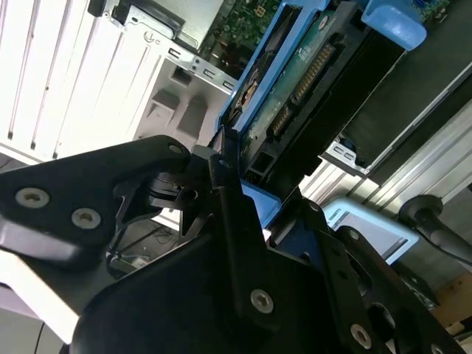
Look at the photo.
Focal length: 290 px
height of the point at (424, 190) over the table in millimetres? Approximately 0 mm
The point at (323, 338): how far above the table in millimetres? Approximately 431 mm
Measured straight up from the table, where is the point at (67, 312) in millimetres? Approximately 436 mm
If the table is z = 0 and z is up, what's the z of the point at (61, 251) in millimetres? Approximately 427 mm
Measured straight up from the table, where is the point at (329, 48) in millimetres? Approximately 355 mm
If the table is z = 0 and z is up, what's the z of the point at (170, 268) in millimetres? Approximately 423 mm
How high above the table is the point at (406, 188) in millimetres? Approximately 0 mm
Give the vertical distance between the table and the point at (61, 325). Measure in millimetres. Approximately 436 mm
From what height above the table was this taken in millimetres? Approximately 470 mm
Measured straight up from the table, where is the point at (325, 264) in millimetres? Approximately 409 mm
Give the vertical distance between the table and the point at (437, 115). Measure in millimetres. Approximately 174 mm
